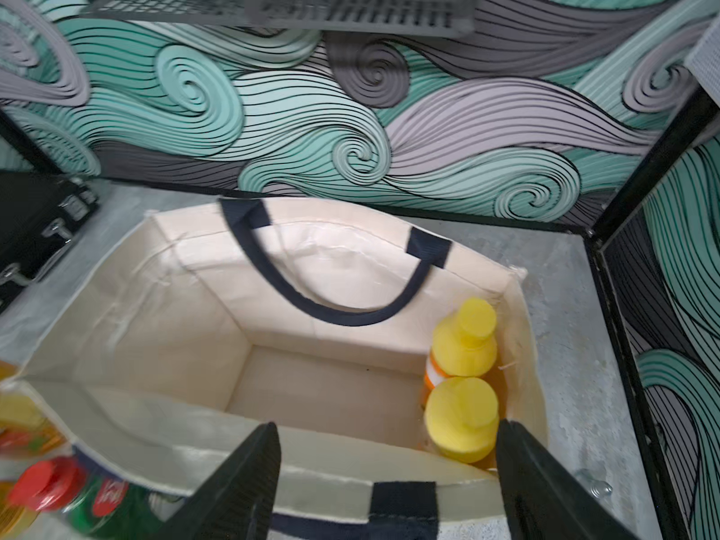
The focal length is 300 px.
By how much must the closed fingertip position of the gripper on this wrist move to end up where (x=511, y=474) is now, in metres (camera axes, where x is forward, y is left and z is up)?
(-0.021, -0.031, 0.002)

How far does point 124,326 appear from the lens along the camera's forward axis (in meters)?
0.27

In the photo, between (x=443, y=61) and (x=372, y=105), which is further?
(x=372, y=105)

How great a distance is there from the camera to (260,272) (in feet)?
1.06

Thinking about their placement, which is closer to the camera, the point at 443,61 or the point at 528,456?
the point at 528,456

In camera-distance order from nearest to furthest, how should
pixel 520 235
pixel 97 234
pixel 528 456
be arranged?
pixel 528 456, pixel 520 235, pixel 97 234

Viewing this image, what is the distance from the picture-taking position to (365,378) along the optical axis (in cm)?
42.2

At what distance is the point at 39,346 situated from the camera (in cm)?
22.0

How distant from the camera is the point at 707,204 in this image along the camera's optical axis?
357 millimetres

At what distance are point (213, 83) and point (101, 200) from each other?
1.167 ft

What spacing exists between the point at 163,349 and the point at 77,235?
0.49 meters

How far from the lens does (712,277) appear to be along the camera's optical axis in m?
0.34

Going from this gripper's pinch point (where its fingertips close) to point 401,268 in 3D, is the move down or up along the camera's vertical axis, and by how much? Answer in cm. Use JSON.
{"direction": "up", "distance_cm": 5.1}

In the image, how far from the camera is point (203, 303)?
13.83 inches

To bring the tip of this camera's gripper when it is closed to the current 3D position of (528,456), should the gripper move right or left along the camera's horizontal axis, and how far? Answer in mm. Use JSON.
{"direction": "right", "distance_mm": 32}

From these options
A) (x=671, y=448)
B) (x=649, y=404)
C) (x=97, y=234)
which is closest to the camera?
(x=671, y=448)

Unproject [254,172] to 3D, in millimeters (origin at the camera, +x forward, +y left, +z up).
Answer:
(652, 219, 192)

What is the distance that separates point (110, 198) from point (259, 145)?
1.131 ft

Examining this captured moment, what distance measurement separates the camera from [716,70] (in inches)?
10.84

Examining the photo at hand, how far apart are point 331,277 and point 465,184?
1.194 ft

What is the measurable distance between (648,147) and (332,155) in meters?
0.52

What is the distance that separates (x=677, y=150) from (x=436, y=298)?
443 millimetres

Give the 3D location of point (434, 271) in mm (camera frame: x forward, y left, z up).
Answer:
(255, -64, -1)

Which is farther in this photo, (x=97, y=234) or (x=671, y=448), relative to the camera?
(x=97, y=234)

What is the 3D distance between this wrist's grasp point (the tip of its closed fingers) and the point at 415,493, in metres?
0.10

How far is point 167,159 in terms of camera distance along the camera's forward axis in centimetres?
67.6

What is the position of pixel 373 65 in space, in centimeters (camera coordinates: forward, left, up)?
(45.0, -2.1, 28.6)
